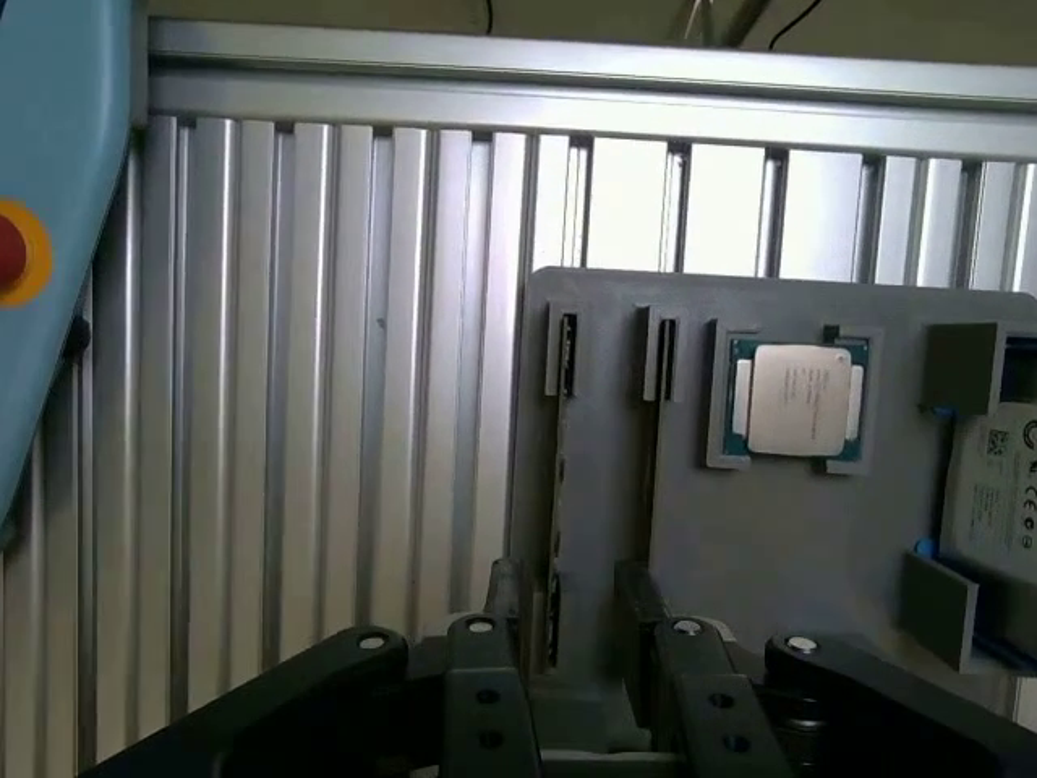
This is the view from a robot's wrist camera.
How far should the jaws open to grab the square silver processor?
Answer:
approx. 0.039 m
